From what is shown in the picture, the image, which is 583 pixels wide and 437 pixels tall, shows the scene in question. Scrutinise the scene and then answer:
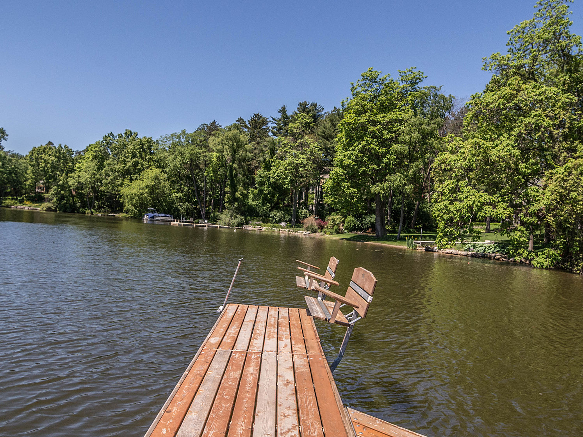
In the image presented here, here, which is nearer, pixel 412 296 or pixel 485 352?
pixel 485 352

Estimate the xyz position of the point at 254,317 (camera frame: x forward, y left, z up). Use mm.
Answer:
(6442, 638, -1674)

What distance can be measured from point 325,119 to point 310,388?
185 feet

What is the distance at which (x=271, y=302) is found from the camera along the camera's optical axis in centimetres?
1069

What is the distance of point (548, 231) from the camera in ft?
79.6

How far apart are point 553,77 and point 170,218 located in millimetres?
51989

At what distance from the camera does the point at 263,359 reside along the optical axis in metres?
4.51

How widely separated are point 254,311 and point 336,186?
3412 centimetres

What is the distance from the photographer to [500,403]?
225 inches

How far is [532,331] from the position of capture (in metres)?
9.49

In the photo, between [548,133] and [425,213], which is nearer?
[548,133]

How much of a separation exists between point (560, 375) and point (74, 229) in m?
35.8

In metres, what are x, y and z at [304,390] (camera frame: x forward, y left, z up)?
(3.73, -0.13, -1.69)

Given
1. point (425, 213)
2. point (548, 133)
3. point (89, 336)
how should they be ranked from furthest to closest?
point (425, 213) → point (548, 133) → point (89, 336)

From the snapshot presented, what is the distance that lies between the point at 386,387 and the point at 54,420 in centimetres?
461

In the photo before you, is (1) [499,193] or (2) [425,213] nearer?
(1) [499,193]

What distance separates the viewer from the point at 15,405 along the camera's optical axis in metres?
4.91

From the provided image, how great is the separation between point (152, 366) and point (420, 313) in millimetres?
7357

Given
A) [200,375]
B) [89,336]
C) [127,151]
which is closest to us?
[200,375]

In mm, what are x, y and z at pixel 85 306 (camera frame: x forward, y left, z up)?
(9587, 5231, -2227)

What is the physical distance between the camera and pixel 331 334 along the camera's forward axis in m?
8.54

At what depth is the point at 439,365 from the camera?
702 centimetres

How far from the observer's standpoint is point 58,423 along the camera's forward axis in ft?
14.9
